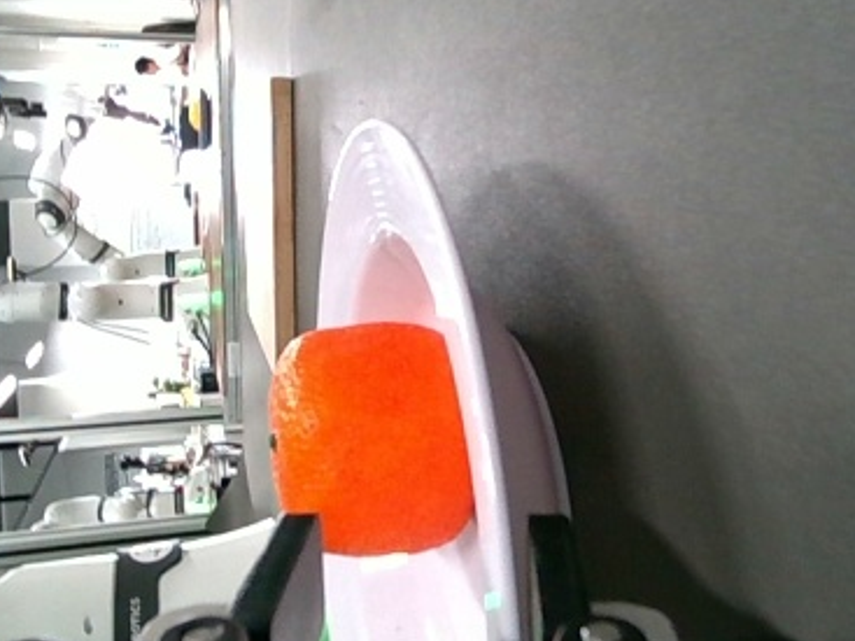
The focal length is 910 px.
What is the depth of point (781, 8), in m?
0.13
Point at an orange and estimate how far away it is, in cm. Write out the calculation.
Location: (371, 439)
Opposite edges: (353, 326), (383, 553)
Apparent size = sqrt((383 - 353)**2 + (553 - 326)**2) = 229 px
Actual size ~ 5.6 cm
Distance = focal length * actual size / apparent size = 910 * 5.6 / 229 = 22.3 cm
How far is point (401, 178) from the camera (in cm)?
19.9
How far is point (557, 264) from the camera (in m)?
0.21
